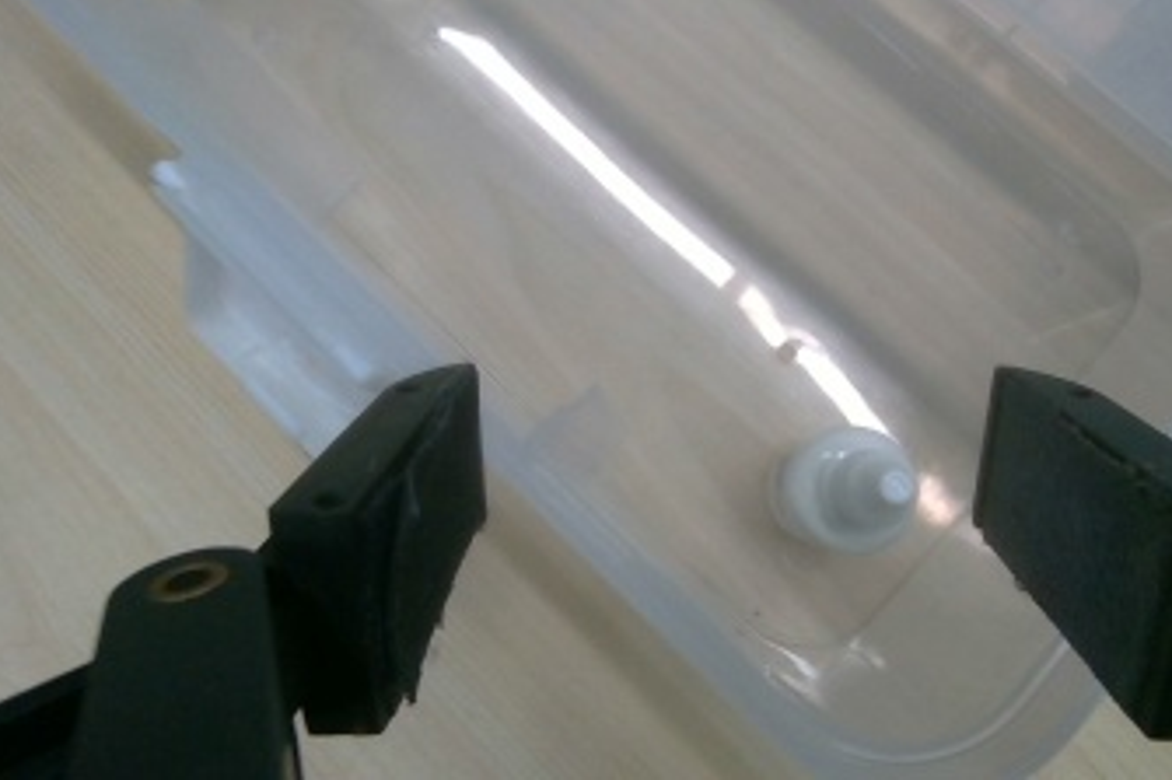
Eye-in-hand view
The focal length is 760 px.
**Now find how far the small white cap at column 848, row 477 is from the box at column 739, row 183.
A) 31.2 cm B) 14.6 cm C) 10.0 cm D) 21.4 cm**
C) 10.0 cm

**What's the small white cap's width?
A) 1.4 cm B) 4.0 cm C) 2.4 cm**
B) 4.0 cm

**Find the depth of the box.
A) 40.6 cm B) 24.9 cm**
B) 24.9 cm

**How far does the small white cap lie from the point of view of this shot?
A) 32.3 cm B) 22.9 cm C) 45.6 cm D) 16.2 cm**
B) 22.9 cm

